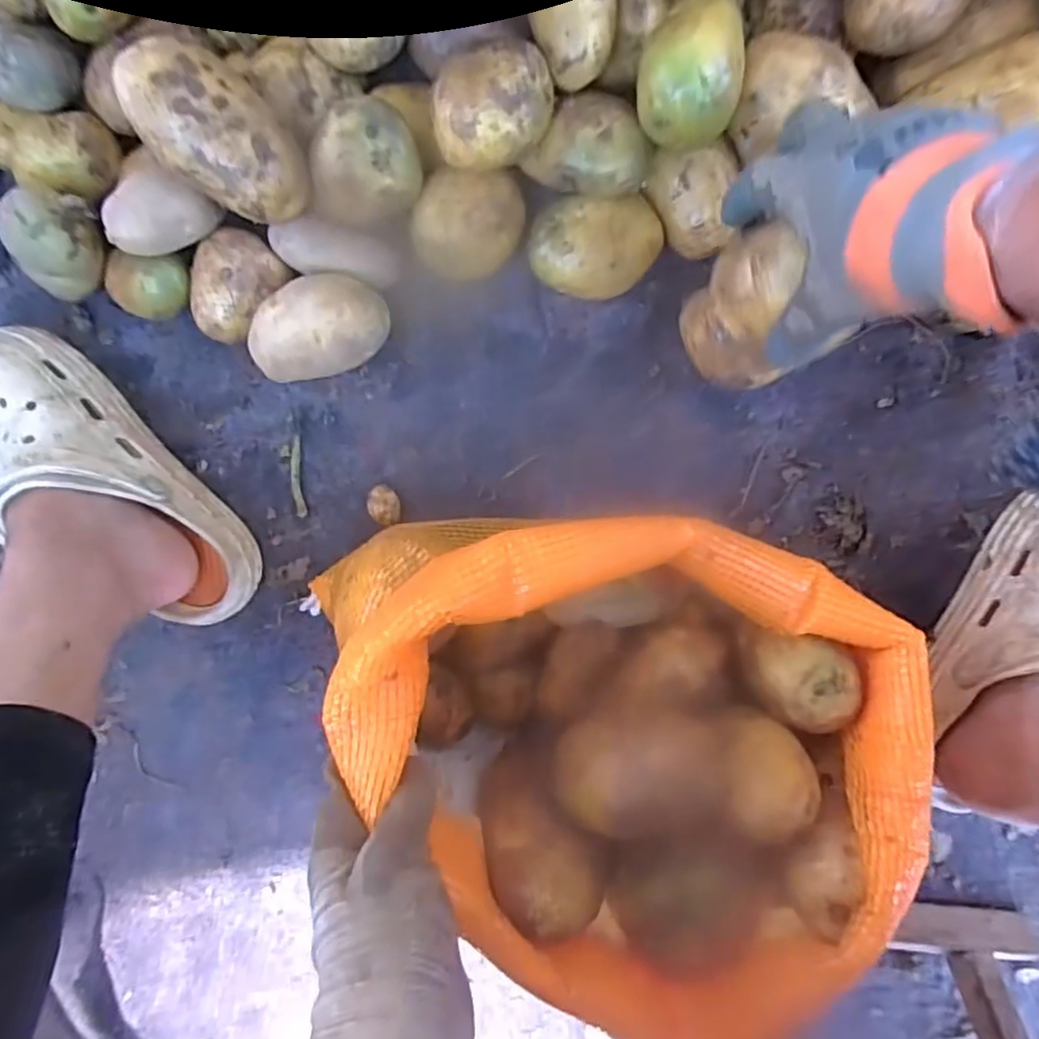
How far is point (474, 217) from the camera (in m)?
0.415
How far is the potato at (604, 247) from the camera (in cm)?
44.5
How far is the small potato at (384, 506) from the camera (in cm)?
47.7
